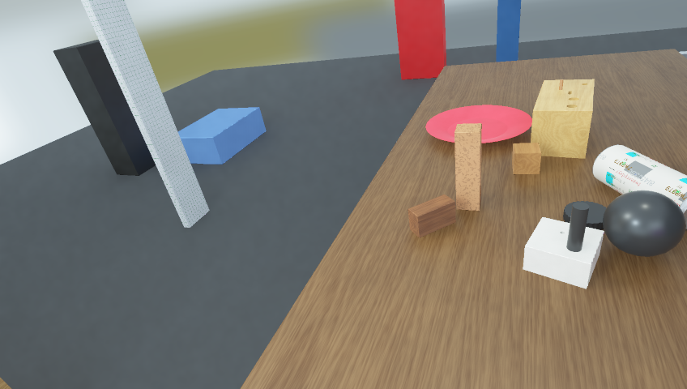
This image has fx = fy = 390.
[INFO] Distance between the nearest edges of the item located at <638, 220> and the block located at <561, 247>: 4 millimetres
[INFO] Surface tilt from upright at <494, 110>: 74°
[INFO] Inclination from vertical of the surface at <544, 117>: 0°
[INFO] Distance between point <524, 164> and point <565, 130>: 86 millimetres
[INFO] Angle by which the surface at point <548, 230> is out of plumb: 90°
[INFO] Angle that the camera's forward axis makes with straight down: 60°
